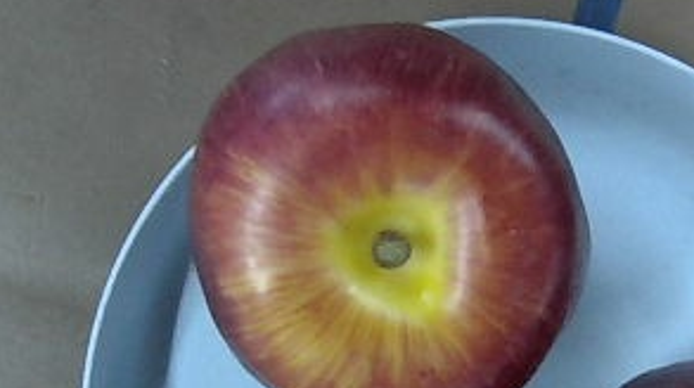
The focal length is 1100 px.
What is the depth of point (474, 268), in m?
0.191
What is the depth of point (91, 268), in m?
0.259
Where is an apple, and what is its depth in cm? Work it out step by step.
Pixel: (392, 233)
Endpoints: (193, 228), (586, 228)
Apparent size = 586 - 193 = 393 px
True size ≈ 7.1 cm
Distance from the camera = focal length × true size / apparent size = 1100 × 7.1 / 393 = 19.9 cm
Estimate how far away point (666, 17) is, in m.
0.254
